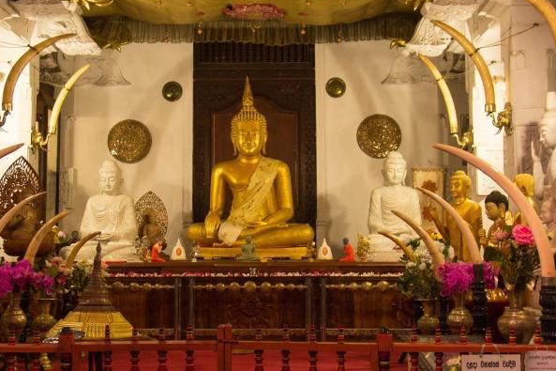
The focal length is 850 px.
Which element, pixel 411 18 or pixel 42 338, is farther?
pixel 411 18

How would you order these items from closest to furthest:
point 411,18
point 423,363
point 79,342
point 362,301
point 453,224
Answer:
point 79,342 < point 423,363 < point 362,301 < point 453,224 < point 411,18

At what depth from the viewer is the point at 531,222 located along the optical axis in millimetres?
3997

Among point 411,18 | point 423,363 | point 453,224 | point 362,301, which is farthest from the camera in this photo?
point 411,18

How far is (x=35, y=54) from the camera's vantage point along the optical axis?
9539 mm

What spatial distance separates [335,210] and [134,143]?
3.33 metres

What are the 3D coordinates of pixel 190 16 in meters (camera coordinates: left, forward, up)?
(1.25, 12.01, 2.42)

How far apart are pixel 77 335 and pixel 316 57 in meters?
9.47

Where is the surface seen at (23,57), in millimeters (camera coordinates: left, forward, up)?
(2831, 9321, 1421)

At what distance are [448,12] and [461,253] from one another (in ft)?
9.67

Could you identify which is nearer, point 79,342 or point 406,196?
point 79,342

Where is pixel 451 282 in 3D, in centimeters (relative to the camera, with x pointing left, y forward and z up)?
(-101, 498, -56)

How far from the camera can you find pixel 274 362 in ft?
22.7

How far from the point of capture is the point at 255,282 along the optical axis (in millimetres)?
8394

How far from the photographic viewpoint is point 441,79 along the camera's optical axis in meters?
10.8

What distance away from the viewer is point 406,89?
44.1 ft

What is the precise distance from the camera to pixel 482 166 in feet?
14.1

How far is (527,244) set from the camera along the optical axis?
192 inches

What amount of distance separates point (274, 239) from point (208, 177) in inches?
113

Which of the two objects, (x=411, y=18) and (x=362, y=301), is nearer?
(x=362, y=301)

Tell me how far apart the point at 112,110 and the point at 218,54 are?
1.91 m

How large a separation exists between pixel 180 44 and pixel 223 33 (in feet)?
3.80

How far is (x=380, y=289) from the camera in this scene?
8272mm
